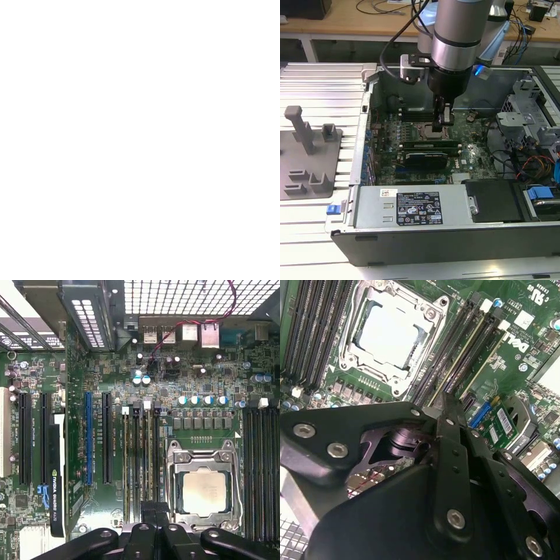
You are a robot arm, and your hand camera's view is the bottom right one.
Tell me how far into the scene the thin green ram stick seen at (464, 349) sits, measured from the camera. 20.4 centimeters from the camera.
Does the camera see point (522, 342) from a shorter distance than point (300, 519)? Reply YES or NO. NO.
Which one is closer up, point (521, 307) or point (455, 510)? Point (455, 510), I think.
How far is it from point (522, 342) over to point (300, 519)? Looks like 20.5 centimeters.
Camera distance of point (417, 511)? Estimated at 7.0 centimeters.
Straight-line distance, the thin green ram stick seen at (464, 349) to point (417, 511)? Approximately 16.6 centimeters.
Is point (474, 549) or point (480, 316) the nearer one? Point (474, 549), I think.
